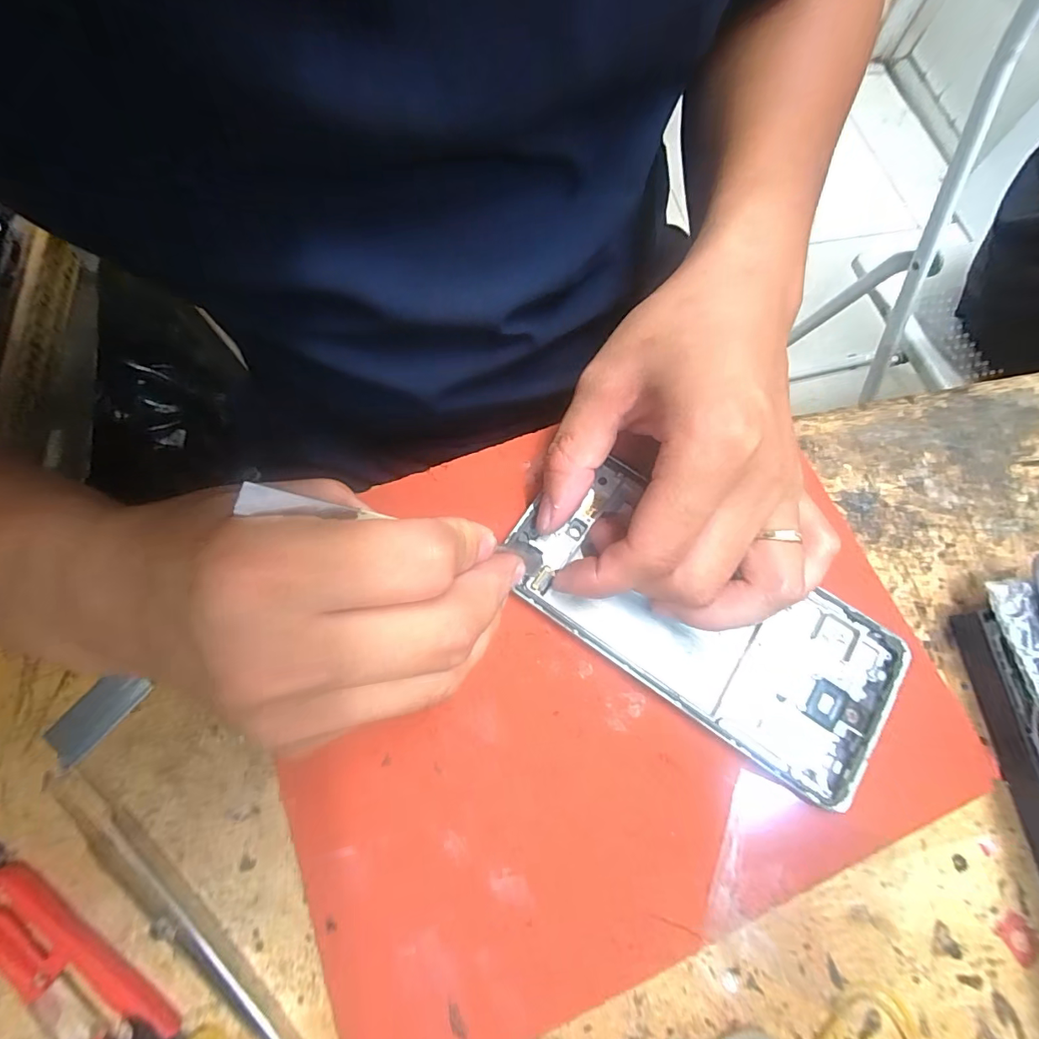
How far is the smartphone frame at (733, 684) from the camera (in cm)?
20.1
